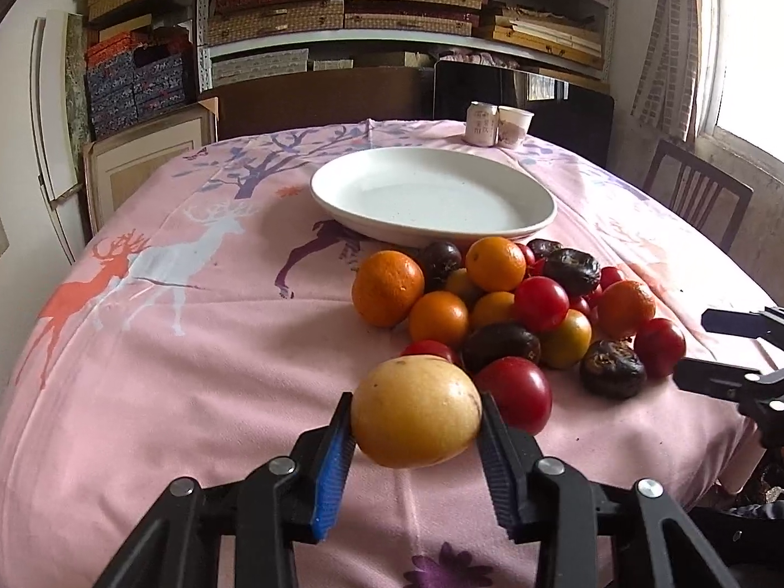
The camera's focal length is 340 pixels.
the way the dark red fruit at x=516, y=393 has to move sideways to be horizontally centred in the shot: left.
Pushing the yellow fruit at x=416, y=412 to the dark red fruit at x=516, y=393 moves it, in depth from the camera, farther
